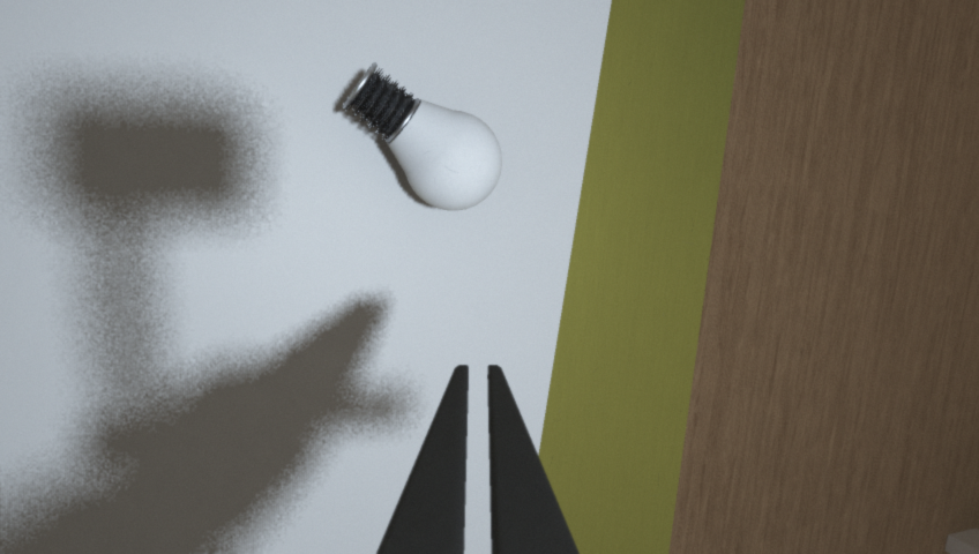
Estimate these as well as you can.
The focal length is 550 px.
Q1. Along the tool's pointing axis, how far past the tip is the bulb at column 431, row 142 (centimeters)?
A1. Roughly 11.3cm.

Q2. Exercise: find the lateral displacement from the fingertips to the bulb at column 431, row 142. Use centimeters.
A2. I'd say 2.1cm left.

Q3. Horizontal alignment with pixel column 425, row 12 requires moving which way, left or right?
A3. From what I can see, left.

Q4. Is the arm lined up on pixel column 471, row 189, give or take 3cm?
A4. Yes.

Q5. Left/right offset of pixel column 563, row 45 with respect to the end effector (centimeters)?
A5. 4.9cm right or so.

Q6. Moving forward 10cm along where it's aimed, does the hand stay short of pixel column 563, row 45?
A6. Yes.

